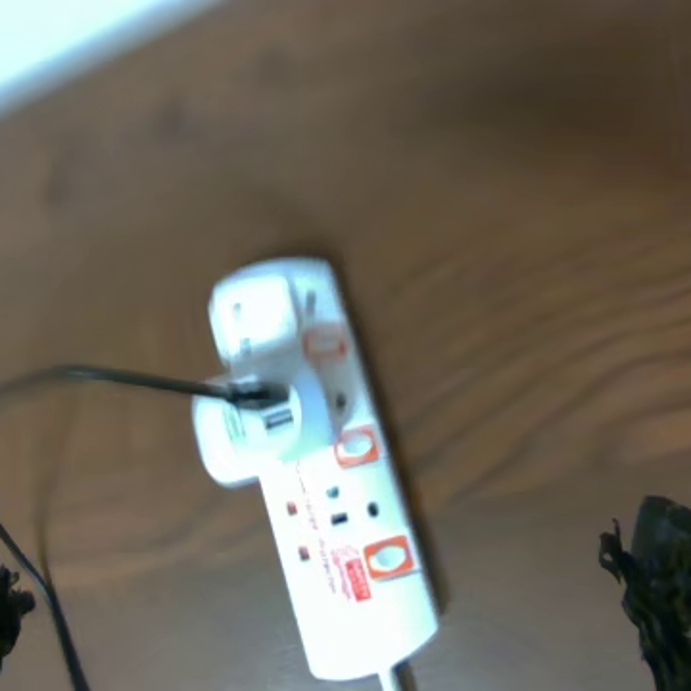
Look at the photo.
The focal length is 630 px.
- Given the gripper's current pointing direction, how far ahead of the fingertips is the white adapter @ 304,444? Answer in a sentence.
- The white adapter @ 304,444 lies ahead of the gripper tips, along the gripper axis, by 16.8 cm.
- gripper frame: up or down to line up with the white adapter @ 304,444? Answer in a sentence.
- For pointing at the white adapter @ 304,444, the required vertical shift in gripper coordinates is down.
